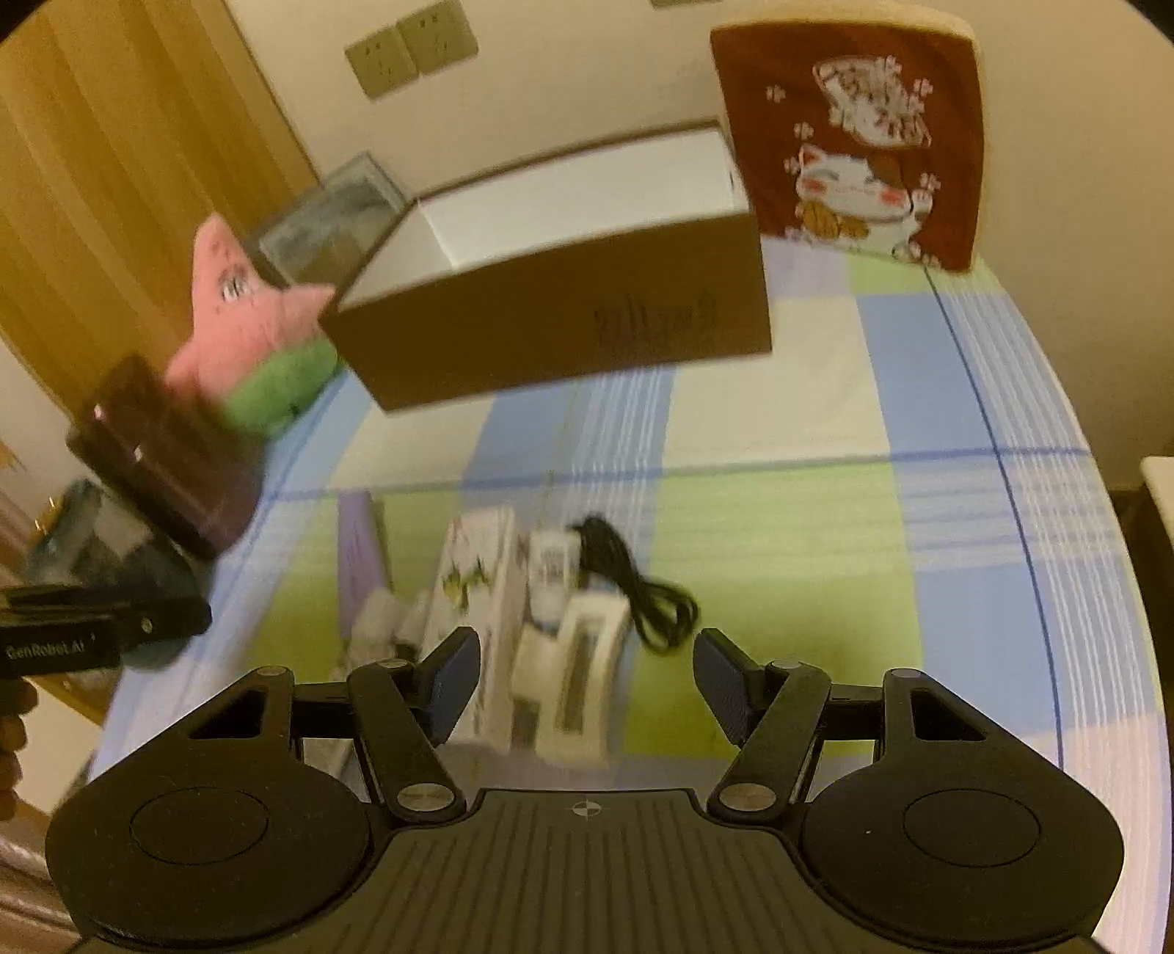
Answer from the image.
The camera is 0.268 meters above the tabletop.
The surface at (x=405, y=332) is 0.083 meters above the tabletop.
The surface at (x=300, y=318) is 0.092 meters above the tabletop.
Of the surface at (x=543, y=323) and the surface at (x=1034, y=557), the surface at (x=543, y=323) is higher.
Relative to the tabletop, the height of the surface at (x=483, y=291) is 0.100 meters.
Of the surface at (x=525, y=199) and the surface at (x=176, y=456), the surface at (x=176, y=456) is higher.
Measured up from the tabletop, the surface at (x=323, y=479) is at 0.000 meters.
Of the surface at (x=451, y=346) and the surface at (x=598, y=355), the surface at (x=598, y=355) is lower.
